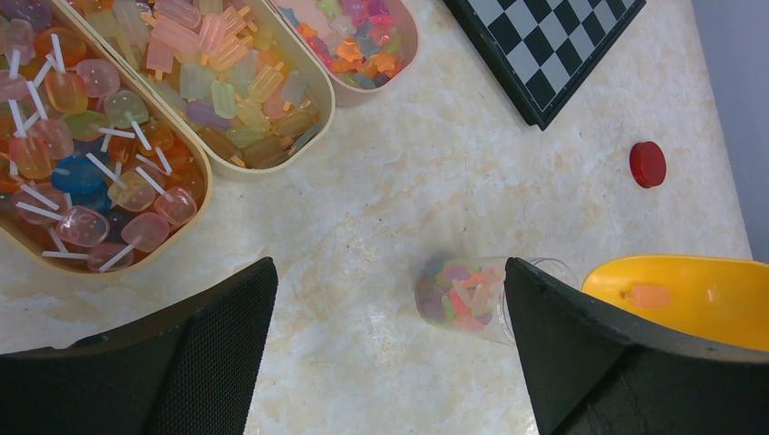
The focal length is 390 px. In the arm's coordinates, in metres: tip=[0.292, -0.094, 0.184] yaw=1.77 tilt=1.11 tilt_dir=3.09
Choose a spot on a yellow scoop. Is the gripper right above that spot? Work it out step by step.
Yellow scoop: pixel (700, 294)
Where the gripper would land: (290, 278)
Offset right in the picture ≈ 0.226 m
Offset up in the picture ≈ -0.011 m
Picture right, in the arm's axes = (cos(yaw), sin(yaw)) = (cos(1.77), sin(1.77)) = (-0.198, 0.980)
Picture up, in the arm's axes = (-sin(yaw), cos(yaw)) = (-0.980, -0.198)
Move = offset right × picture right + offset up × picture up = 0.226 × (-0.198, 0.980) + (-0.011) × (-0.980, -0.198) = (-0.034, 0.224) m
New position = tip + move = (0.292, -0.094) + (-0.034, 0.224) = (0.258, 0.130) m
Length of the move = √((-0.034)² + 0.224²) = 0.227 m
Lined up (within 0.02 m)? 0.227 ≥ 0.02, so no
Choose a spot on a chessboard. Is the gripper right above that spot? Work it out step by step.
Chessboard: pixel (543, 40)
Where the gripper would land: (290, 278)
Offset right in the picture ≈ 0.259 m
Offset up in the picture ≈ 0.267 m
Picture right, in the arm's axes = (cos(yaw), sin(yaw)) = (cos(1.77), sin(1.77)) = (-0.198, 0.980)
Picture up, in the arm's axes = (-sin(yaw), cos(yaw)) = (-0.980, -0.198)
Move = offset right × picture right + offset up × picture up = 0.259 × (-0.198, 0.980) + 0.267 × (-0.980, -0.198) = (-0.313, 0.201) m
New position = tip + move = (0.292, -0.094) + (-0.313, 0.201) = (-0.021, 0.107) m
Length of the move = √((-0.313)² + 0.201²) = 0.372 m
Lined up (within 0.02 m)? 0.372 ≥ 0.02, so no
